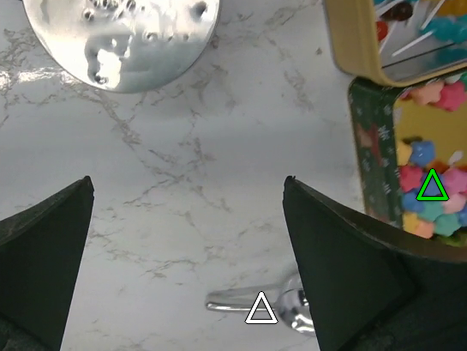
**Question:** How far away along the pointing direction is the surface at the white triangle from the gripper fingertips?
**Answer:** 0.013 m.

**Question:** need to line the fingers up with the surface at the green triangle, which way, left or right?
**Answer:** Right.

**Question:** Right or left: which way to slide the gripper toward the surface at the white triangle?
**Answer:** Right.

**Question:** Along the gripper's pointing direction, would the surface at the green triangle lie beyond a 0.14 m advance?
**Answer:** No.

